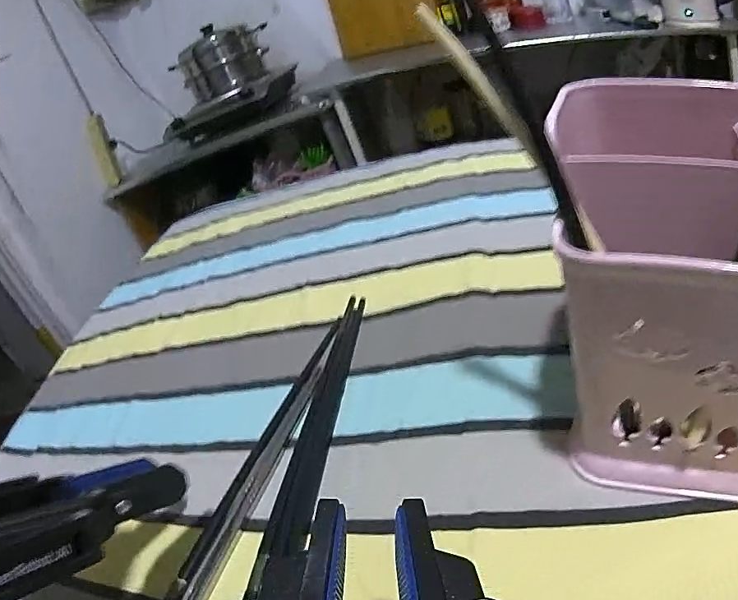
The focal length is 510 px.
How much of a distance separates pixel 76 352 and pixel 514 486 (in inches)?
18.18

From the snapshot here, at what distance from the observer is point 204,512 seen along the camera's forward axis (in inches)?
9.70

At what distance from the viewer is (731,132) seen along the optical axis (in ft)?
0.533

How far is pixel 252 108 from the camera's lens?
122.1 centimetres

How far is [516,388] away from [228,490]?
163 millimetres

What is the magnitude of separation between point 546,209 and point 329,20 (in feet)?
4.521

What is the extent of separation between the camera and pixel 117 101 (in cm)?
142.7

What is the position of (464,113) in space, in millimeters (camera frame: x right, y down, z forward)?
(284, -574, 1447)

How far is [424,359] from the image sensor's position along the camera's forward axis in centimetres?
28.7

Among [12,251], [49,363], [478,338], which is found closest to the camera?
[478,338]

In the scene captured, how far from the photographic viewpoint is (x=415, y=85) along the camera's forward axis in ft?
4.641

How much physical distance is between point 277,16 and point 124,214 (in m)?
0.799

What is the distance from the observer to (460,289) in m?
0.327

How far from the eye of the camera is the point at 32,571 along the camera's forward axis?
119mm

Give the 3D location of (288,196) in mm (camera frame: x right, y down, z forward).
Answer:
(-97, -127, 605)

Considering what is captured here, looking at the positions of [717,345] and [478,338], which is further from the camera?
[478,338]

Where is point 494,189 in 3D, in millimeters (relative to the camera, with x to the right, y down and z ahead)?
(111, -102, 440)

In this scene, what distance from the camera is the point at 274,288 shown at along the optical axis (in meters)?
0.419

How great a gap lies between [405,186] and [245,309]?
8.31 inches

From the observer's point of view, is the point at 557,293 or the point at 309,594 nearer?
the point at 309,594

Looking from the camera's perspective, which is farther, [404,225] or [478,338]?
[404,225]

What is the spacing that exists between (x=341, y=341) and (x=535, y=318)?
12.3 centimetres

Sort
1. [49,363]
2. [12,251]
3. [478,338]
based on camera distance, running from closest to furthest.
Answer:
[478,338], [12,251], [49,363]
